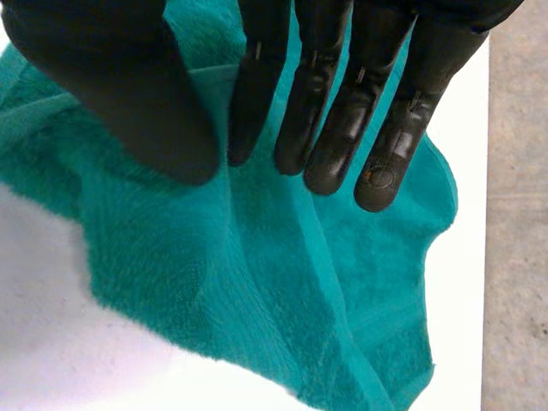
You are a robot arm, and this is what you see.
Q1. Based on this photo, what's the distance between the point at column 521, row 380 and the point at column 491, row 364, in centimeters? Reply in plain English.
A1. The estimated distance from the point at column 491, row 364 to the point at column 521, row 380 is 3.8 centimeters.

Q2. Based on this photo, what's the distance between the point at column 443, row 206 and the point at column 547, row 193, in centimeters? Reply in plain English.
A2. The estimated distance from the point at column 547, row 193 to the point at column 443, row 206 is 35.6 centimeters.

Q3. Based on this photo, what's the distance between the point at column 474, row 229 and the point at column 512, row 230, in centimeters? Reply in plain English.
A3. The estimated distance from the point at column 512, row 230 to the point at column 474, row 229 is 6.9 centimeters.

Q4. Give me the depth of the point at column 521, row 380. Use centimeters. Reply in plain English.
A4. The point at column 521, row 380 sits 48.5 centimeters from the camera.

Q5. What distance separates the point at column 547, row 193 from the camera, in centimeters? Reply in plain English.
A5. The range from the camera to the point at column 547, row 193 is 53.0 centimeters.

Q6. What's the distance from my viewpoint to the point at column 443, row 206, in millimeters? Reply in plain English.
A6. The estimated depth of the point at column 443, row 206 from the camera is 307 millimeters.

